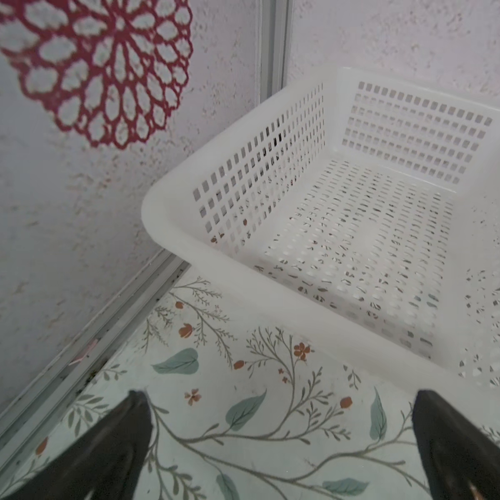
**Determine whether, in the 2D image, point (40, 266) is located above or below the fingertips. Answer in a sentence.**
Point (40, 266) appears above the fingertips in the 2D image.

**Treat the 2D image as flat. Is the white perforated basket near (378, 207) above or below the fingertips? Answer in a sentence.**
In the 2D image, the white perforated basket near (378, 207) is above the fingertips.

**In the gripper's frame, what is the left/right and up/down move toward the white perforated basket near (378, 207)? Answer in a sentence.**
To center the white perforated basket near (378, 207) on the tool axis, the gripper moves 0.115 m right and 0.025 m down.

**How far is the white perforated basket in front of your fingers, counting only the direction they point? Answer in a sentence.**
The along-axis distance from the fingertips to the white perforated basket works out to 0.268 m.

